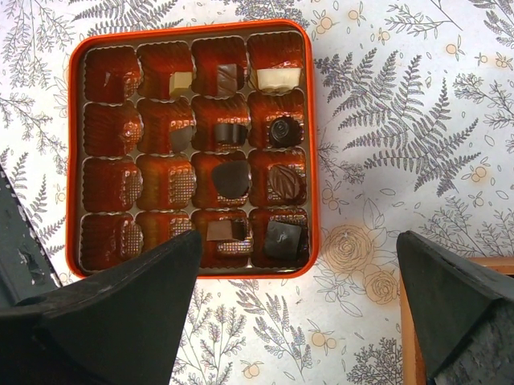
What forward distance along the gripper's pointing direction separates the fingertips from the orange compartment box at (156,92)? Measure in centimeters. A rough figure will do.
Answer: Depth-wise, along the approach, the orange compartment box at (156,92) lies in front of the fingers by 17 cm.
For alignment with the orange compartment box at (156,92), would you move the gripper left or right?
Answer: With respect to the fingers, the orange compartment box at (156,92) is located on the left.
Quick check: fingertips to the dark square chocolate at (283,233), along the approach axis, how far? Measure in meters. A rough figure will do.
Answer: The axial distance from the jaws to the dark square chocolate at (283,233) is 0.07 m.
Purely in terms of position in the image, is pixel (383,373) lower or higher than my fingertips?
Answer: Pixel (383,373) is lower in the image.
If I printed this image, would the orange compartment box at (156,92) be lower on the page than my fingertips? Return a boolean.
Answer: False.
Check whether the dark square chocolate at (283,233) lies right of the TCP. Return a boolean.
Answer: False
